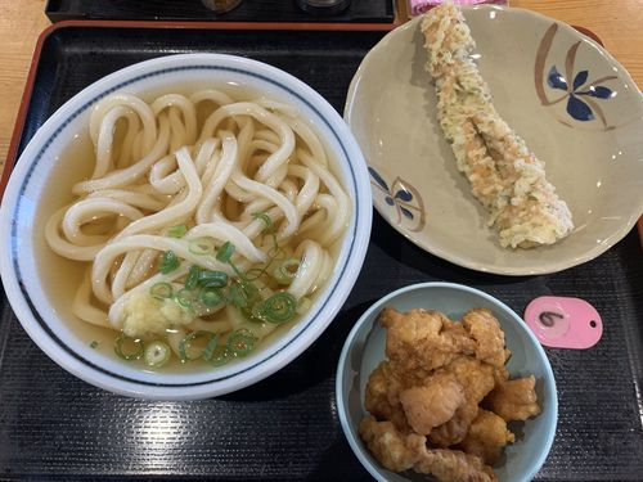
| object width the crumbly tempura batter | 39 mm |
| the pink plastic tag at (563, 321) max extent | 44 mm |
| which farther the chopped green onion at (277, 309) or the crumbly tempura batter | the crumbly tempura batter |
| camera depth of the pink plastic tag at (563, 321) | 418 mm |
